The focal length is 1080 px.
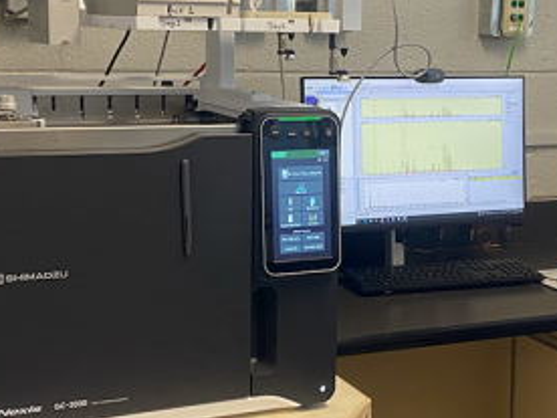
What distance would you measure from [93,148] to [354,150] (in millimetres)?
1014

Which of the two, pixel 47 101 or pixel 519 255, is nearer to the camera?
pixel 47 101

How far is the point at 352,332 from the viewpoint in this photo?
1.85 metres

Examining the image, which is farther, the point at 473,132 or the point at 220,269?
the point at 473,132

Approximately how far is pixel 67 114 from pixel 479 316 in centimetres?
86

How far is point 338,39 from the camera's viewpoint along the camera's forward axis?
7.29 ft

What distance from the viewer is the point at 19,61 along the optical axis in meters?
2.16

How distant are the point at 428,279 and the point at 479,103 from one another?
434 mm

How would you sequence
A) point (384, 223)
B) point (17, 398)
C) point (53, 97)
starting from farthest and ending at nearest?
point (384, 223)
point (53, 97)
point (17, 398)

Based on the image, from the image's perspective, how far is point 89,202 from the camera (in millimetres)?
1275

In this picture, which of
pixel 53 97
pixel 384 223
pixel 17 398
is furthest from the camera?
pixel 384 223

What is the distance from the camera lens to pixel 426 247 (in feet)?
7.86

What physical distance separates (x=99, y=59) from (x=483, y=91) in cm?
82

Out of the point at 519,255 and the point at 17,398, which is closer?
the point at 17,398

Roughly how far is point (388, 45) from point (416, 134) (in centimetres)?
29

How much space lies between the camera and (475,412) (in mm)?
2670

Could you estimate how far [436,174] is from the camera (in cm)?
230

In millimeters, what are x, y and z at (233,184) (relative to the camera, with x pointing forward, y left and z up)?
(1334, 55, 30)

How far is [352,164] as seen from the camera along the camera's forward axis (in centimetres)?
222

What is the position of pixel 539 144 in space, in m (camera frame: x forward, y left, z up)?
(2.65, -0.65, 0.16)

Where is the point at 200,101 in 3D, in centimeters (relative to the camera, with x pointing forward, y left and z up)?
(156, 11, 15)

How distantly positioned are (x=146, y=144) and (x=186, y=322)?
225 millimetres

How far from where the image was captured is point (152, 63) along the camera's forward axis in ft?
7.44
